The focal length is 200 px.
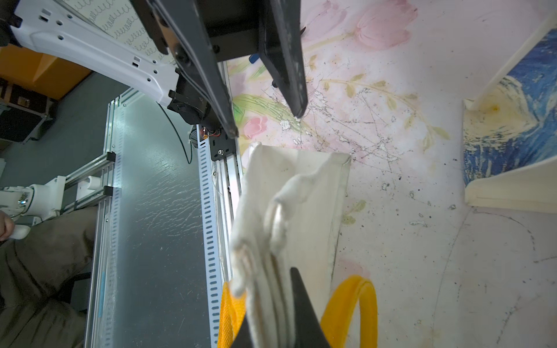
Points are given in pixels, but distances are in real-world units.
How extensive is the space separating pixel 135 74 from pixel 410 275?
0.536 metres

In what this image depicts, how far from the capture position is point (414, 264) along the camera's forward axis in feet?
0.929

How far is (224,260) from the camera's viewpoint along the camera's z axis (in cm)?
41.9

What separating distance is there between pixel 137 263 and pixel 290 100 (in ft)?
2.069

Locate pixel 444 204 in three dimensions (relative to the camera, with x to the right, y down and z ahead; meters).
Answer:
(0.245, 0.047, 0.284)

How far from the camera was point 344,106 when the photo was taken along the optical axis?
1.249ft

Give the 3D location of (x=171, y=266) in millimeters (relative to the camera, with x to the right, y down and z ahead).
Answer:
(-255, 219, 477)

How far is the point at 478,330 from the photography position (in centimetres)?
24.3

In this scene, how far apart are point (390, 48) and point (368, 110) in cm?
12.0

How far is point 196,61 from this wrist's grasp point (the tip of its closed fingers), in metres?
0.105

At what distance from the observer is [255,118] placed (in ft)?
1.541

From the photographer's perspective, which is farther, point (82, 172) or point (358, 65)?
point (82, 172)

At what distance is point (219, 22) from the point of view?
0.133 metres

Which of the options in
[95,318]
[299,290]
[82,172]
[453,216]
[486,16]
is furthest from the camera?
[82,172]

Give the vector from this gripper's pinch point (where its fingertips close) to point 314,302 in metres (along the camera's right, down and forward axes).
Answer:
(0.023, 0.023, 0.021)

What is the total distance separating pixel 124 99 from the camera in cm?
76.4

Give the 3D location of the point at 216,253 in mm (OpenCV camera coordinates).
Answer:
(-131, 171, 432)

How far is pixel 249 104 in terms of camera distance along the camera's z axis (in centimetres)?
48.8

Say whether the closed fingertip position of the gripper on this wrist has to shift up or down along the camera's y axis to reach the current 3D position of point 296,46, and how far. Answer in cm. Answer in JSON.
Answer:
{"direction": "up", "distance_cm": 10.9}

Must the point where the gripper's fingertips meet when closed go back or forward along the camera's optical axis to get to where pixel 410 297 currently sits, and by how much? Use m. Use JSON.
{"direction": "forward", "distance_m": 0.182}

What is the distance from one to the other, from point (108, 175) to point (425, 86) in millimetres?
933

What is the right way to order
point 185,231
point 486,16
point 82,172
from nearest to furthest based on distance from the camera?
1. point 486,16
2. point 185,231
3. point 82,172

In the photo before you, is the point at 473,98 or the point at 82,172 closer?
the point at 473,98

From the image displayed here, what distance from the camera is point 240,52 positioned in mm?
150

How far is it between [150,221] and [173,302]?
0.210 m

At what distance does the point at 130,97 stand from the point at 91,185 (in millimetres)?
331

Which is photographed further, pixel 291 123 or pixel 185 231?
pixel 185 231
